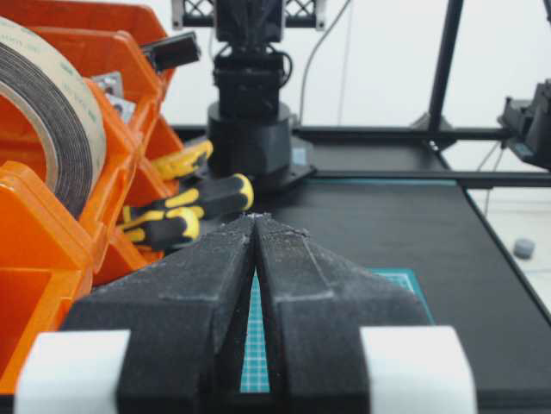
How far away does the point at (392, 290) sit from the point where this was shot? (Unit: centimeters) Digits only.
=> 6.4
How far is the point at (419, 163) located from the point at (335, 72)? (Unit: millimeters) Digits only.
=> 1016
